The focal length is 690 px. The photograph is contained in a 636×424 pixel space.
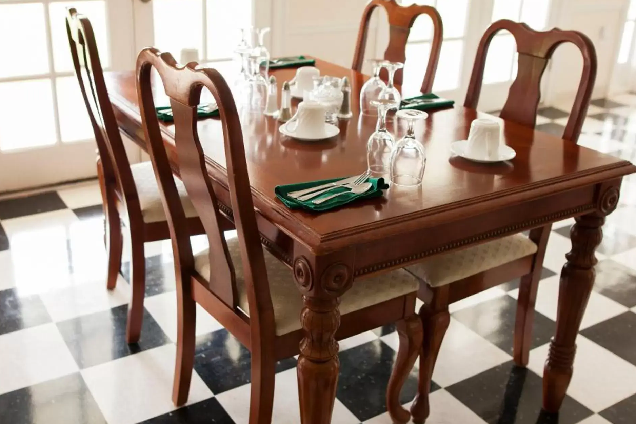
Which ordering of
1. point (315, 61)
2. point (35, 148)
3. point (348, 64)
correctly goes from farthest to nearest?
point (348, 64) > point (35, 148) > point (315, 61)

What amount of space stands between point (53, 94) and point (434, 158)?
212cm

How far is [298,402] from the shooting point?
5.80 ft

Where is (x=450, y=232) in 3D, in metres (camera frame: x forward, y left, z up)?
(1.42, -0.27, -0.04)

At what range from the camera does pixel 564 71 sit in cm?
500

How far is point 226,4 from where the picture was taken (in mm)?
3403

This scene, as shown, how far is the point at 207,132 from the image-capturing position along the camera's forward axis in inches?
69.0

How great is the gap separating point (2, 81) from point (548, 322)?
7.97 ft

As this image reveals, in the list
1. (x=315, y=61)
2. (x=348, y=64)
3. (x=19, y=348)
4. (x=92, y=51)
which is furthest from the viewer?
(x=348, y=64)

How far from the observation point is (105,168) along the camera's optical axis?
7.15ft

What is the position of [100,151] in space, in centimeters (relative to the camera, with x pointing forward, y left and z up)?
(218, 70, 19)

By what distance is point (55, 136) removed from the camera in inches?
126

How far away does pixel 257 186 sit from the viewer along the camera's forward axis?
142 cm

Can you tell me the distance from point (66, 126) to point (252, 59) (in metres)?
1.46

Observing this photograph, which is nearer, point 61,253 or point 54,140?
point 61,253

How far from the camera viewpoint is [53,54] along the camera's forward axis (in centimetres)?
303

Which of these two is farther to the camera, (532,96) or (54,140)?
(54,140)

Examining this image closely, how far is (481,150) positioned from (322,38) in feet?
7.62

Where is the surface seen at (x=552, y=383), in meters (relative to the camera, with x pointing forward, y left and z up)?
(1.90, -0.62, -0.46)

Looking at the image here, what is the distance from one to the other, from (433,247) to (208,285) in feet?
1.86

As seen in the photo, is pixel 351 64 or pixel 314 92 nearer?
pixel 314 92

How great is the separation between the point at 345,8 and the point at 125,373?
8.16ft

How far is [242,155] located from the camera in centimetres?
127
